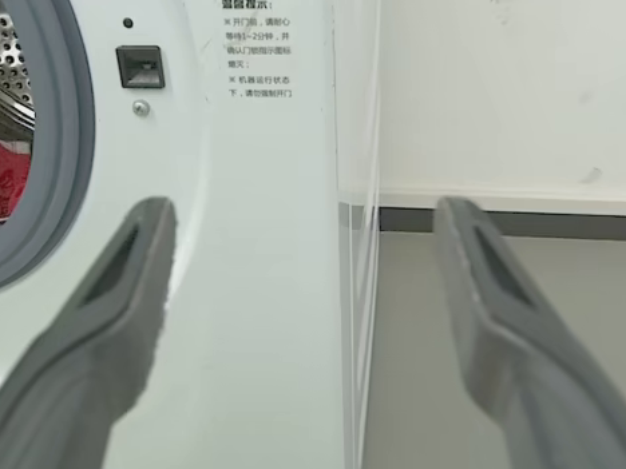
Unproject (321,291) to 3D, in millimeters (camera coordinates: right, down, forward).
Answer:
(4, 31, 367)

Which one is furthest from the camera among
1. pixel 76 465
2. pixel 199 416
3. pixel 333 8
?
pixel 199 416

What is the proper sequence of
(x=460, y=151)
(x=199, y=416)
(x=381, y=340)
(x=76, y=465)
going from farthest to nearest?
(x=460, y=151), (x=381, y=340), (x=199, y=416), (x=76, y=465)

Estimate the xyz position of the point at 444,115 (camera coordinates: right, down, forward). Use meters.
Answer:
(0.191, -0.175, 0.957)

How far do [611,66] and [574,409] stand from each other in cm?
91.7

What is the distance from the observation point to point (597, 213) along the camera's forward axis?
3.213 ft

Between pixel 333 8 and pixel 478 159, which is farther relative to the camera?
pixel 478 159

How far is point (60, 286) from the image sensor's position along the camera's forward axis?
0.421 metres

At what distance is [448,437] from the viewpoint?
73.2 centimetres

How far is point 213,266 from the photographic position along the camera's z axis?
36.6cm

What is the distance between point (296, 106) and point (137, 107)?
0.296ft

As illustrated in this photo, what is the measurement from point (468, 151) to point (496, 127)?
0.054m

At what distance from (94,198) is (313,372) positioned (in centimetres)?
16.5

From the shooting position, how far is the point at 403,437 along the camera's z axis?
2.414 feet

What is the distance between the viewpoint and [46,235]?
1.300 feet

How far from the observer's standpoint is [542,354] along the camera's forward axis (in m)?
0.082

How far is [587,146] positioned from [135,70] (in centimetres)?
78.2

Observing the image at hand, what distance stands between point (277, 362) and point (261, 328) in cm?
2.8

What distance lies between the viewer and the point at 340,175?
0.337 m

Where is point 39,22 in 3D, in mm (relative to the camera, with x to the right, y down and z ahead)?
(-137, -107, 319)

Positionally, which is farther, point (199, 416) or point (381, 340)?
point (381, 340)

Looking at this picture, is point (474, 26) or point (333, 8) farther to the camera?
point (474, 26)

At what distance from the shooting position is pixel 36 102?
34.2cm
